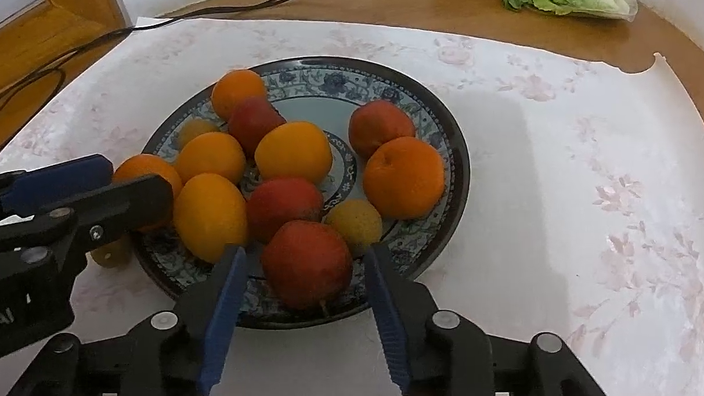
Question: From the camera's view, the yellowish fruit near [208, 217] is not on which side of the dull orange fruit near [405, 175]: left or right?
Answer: right

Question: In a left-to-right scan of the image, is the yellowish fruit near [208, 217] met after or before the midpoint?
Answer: before

